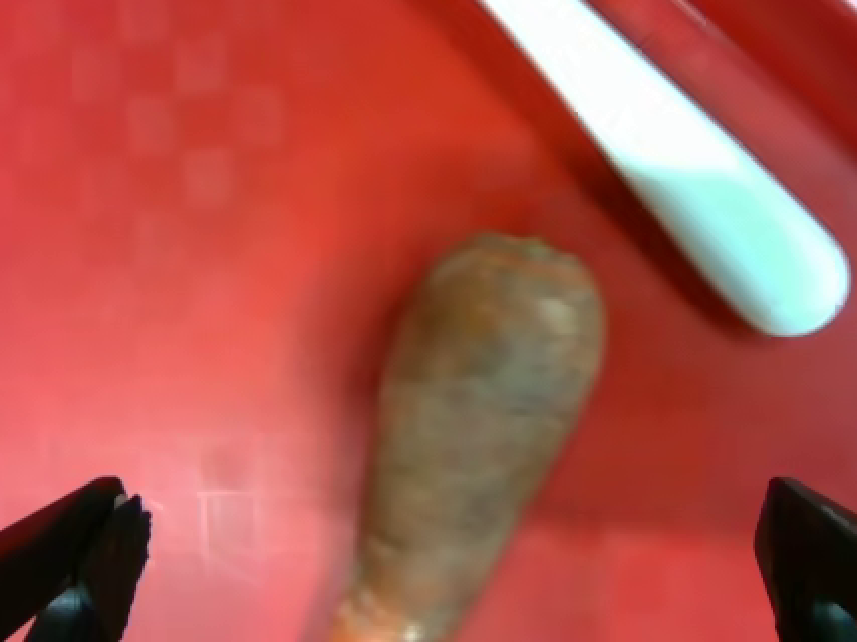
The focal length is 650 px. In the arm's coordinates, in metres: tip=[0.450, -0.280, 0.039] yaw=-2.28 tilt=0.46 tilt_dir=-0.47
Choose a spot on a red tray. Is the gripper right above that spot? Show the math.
Red tray: at (51, 221)
Spot straight below the gripper: (448, 501)
Error right in the picture ≈ -0.091 m
Error up in the picture ≈ 0.046 m
Picture right, in the arm's axes = (cos(yaw), sin(yaw)) = (cos(-2.28), sin(-2.28)) = (-0.651, -0.759)
Picture up, in the arm's axes = (-sin(yaw), cos(yaw)) = (0.759, -0.651)
Move = error right × picture right + error up × picture up = -0.091 × (-0.651, -0.759) + 0.046 × (0.759, -0.651) = (0.094, 0.039) m
Goal = tip + move = (0.450, -0.280) + (0.094, 0.039) = (0.544, -0.241) m
Distance to move = √(0.094² + 0.039²) = 0.102 m
Lined up (within 0.02 m)? 0.102 ≥ 0.02, so no
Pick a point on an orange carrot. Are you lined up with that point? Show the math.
Orange carrot: at (480, 402)
Spot straight below the gripper: (448, 501)
Error right in the picture ≈ 0.006 m
Error up in the picture ≈ 0.017 m
Picture right, in the arm's axes = (cos(yaw), sin(yaw)) = (cos(-2.28), sin(-2.28)) = (-0.651, -0.759)
Picture up, in the arm's axes = (-sin(yaw), cos(yaw)) = (0.759, -0.651)
Move = error right × picture right + error up × picture up = 0.006 × (-0.651, -0.759) + 0.017 × (0.759, -0.651) = (0.009, -0.016) m
Goal = tip + move = (0.450, -0.280) + (0.009, -0.016) = (0.459, -0.296) m
Distance to move = √(0.009² + (-0.016)²) = 0.018 m
Lined up (within 0.02 m)? 0.018 < 0.02, so yes
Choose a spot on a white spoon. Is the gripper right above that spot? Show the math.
White spoon: at (651, 151)
Spot straight below the gripper: (448, 501)
Error right in the picture ≈ 0.035 m
Error up in the picture ≈ 0.058 m
Picture right, in the arm's axes = (cos(yaw), sin(yaw)) = (cos(-2.28), sin(-2.28)) = (-0.651, -0.759)
Picture up, in the arm's axes = (-sin(yaw), cos(yaw)) = (0.759, -0.651)
Move = error right × picture right + error up × picture up = 0.035 × (-0.651, -0.759) + 0.058 × (0.759, -0.651) = (0.021, -0.064) m
Goal = tip + move = (0.450, -0.280) + (0.021, -0.064) = (0.471, -0.344) m
Distance to move = √(0.021² + (-0.064)²) = 0.067 m
Lined up (within 0.02 m)? 0.067 ≥ 0.02, so no
